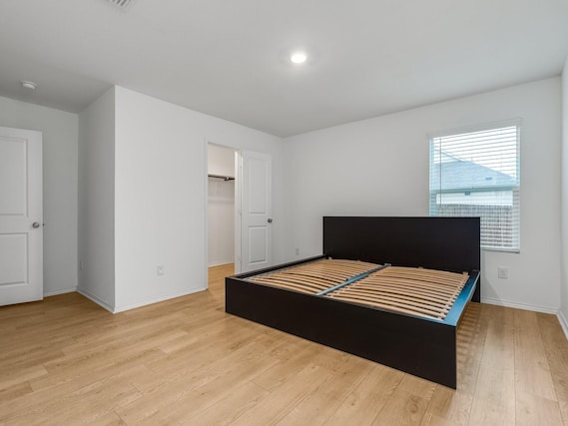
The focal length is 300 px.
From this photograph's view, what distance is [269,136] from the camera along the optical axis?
489 centimetres

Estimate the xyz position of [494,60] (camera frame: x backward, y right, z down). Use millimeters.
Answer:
(-2621, 1757, -1278)

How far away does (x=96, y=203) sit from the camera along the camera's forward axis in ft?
10.9

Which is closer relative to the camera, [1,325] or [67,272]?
[1,325]

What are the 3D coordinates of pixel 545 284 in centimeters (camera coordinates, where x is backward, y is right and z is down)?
(-303, 251, 69)

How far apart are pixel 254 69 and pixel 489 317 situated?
312cm

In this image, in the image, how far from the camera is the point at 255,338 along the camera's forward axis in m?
2.35

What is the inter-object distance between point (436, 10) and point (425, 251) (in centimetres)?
243

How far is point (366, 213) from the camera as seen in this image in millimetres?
4168

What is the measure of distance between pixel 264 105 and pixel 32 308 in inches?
131

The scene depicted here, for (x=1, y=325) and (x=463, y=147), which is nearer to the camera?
(x=1, y=325)

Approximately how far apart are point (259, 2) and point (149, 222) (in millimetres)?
2371

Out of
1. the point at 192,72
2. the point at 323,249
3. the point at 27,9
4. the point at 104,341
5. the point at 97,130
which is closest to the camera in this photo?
the point at 27,9

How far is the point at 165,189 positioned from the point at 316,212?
2289mm

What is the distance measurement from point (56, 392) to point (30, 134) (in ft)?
9.58

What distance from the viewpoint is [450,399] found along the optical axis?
1642mm

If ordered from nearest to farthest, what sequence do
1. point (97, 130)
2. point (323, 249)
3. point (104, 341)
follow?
point (104, 341)
point (97, 130)
point (323, 249)

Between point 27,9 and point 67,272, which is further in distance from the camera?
point 67,272

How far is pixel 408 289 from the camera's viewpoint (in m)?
2.57

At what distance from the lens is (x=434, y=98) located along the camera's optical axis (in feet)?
11.3

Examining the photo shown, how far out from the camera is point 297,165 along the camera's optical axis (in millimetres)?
4955

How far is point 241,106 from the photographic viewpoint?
3612 mm

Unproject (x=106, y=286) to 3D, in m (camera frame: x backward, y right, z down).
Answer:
(-3.10, -1.86, 0.77)
